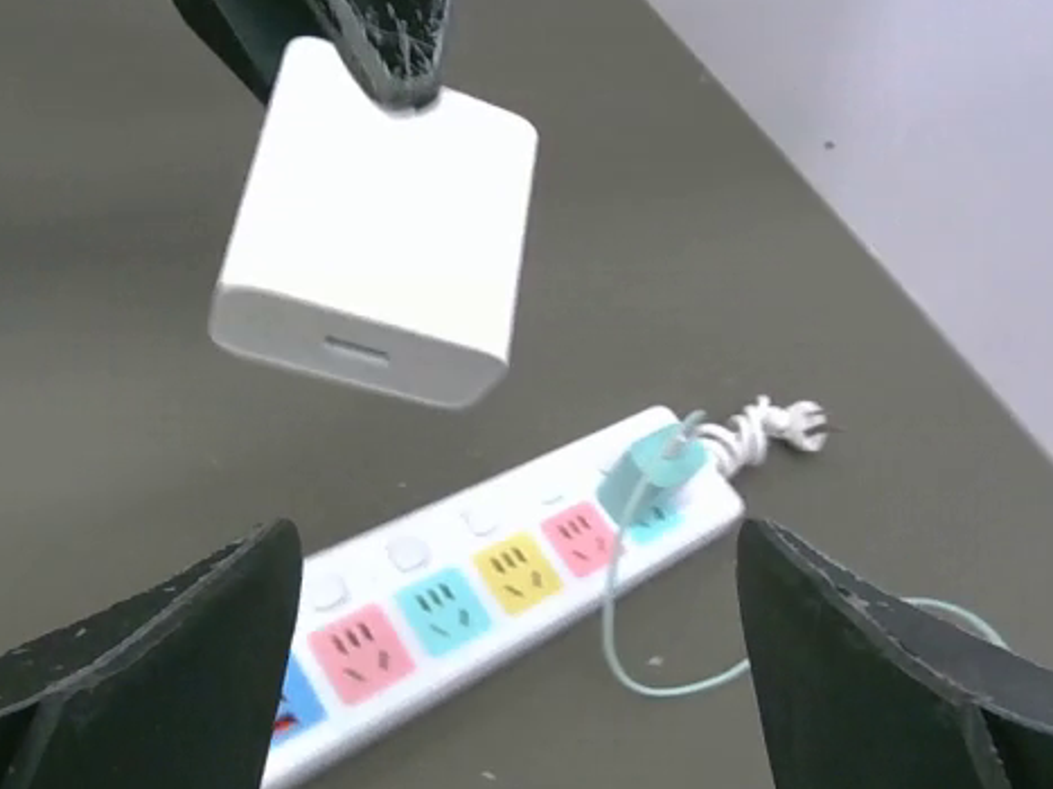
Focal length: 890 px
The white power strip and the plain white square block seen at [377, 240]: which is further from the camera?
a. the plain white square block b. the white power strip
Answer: b.
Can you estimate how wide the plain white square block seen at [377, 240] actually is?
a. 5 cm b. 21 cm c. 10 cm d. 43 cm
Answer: a.
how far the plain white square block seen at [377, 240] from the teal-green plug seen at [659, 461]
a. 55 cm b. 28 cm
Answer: b.
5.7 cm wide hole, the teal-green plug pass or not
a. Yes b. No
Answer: a.
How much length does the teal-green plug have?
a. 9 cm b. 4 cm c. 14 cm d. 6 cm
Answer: d.
